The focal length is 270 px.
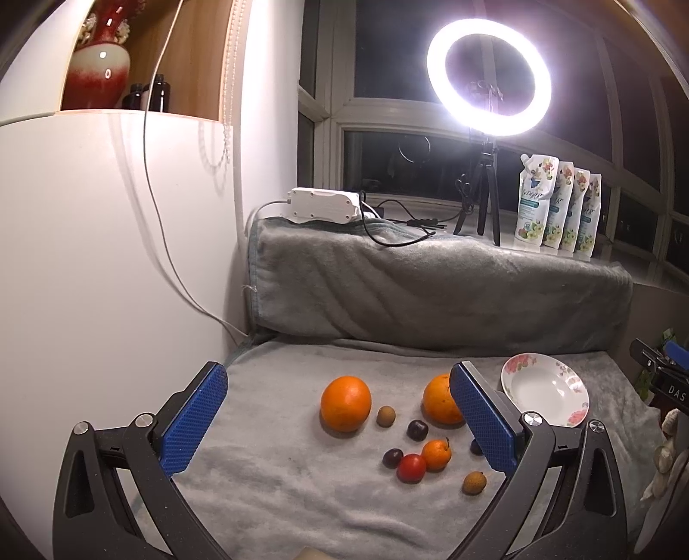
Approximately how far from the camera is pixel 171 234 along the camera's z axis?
0.893 ft

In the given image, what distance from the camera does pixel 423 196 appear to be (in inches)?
43.41

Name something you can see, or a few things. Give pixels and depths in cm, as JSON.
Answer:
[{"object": "grey blanket", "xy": [267, 486], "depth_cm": 21.9}, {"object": "red fruit", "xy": [411, 468], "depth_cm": 22.8}]

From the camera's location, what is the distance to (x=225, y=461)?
0.240 m

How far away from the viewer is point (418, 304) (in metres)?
0.407

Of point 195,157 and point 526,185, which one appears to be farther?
point 526,185

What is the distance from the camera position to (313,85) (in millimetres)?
871

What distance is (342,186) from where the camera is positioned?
1.120 metres

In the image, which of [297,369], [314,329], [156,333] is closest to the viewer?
[156,333]

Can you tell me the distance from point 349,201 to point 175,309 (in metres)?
0.299

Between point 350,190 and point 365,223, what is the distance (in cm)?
80.0

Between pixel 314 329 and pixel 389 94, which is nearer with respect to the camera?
pixel 314 329

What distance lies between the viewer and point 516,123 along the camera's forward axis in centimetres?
35.2

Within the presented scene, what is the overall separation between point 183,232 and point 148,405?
22.1cm

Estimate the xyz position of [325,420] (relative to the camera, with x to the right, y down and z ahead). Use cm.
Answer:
(-1.7, 16.3, 29.3)

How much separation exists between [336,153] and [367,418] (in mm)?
1020

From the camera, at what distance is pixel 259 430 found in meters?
0.293

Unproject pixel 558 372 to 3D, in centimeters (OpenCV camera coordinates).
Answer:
(39.0, 15.3, 33.3)
